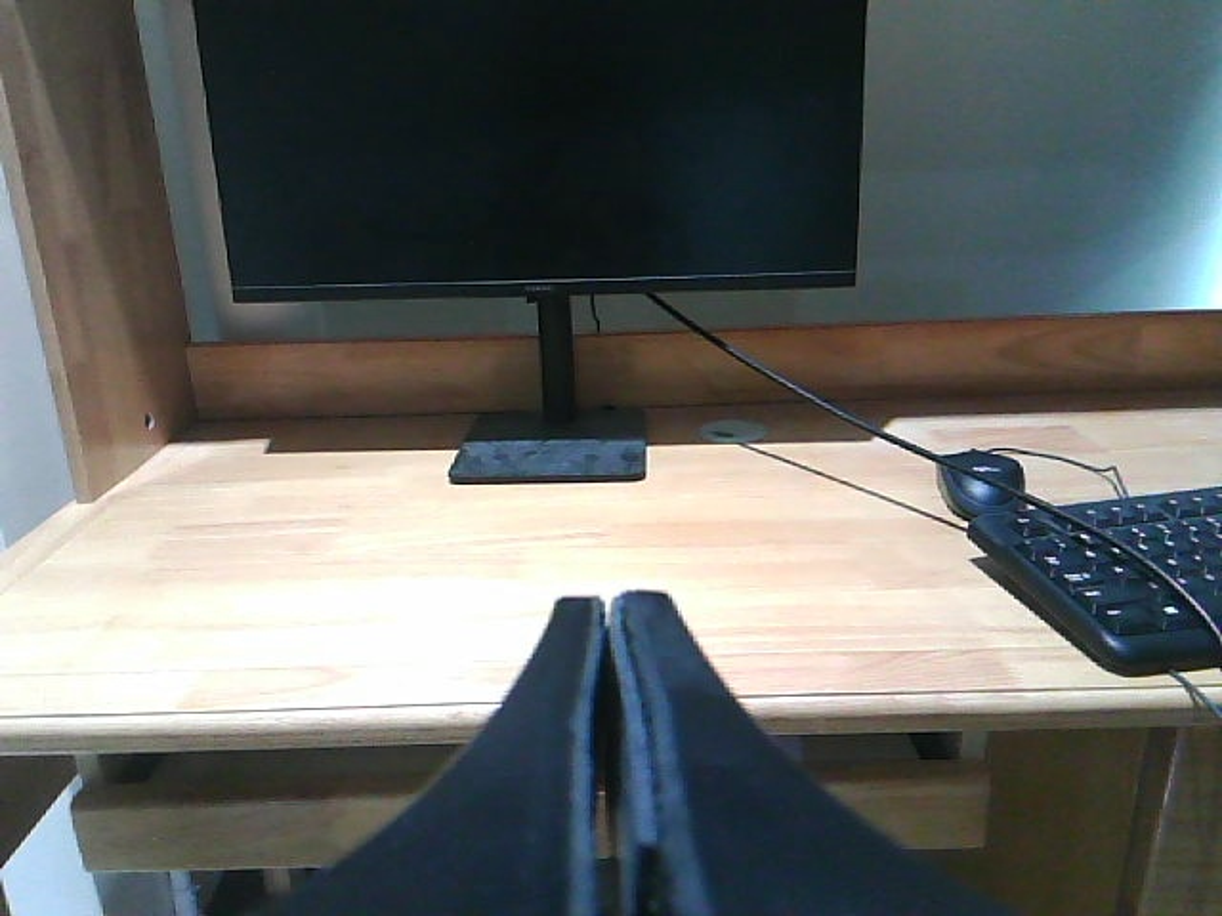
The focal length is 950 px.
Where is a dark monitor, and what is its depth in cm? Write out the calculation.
Location: (535, 142)
Edges: (226, 241), (856, 241)
Apparent size = 856 − 226 = 630 px
Actual size ≈ 53.7 cm
Distance = focal length × actual size ÷ apparent size = 950 × 53.7 ÷ 630 = 81.0 cm
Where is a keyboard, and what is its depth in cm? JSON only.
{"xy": [1117, 582], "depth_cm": 57.3}
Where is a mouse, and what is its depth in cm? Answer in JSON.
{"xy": [980, 478], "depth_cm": 69.2}
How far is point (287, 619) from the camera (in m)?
0.620
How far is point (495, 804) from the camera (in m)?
0.073
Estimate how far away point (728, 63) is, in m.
0.771
